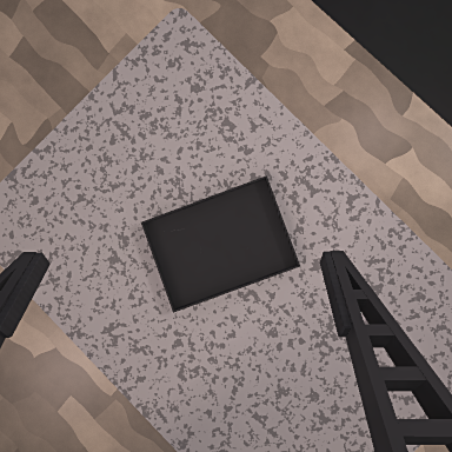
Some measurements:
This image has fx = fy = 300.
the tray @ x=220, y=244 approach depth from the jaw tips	19.2 centimeters
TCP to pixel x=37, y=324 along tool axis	12.1 centimeters
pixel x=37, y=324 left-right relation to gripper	left
